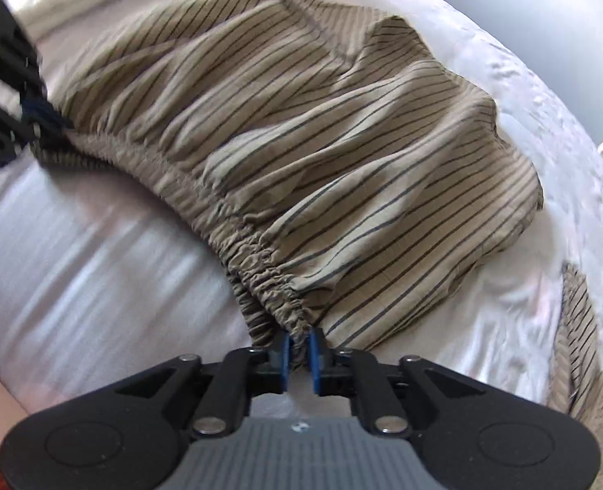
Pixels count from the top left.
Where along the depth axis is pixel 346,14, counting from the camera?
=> 31.8 cm
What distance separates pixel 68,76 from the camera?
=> 18.6 cm
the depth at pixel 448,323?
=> 20.7 cm
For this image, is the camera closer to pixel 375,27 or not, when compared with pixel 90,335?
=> Nope
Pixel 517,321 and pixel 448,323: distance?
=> 9.6 cm
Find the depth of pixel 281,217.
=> 16.9 cm
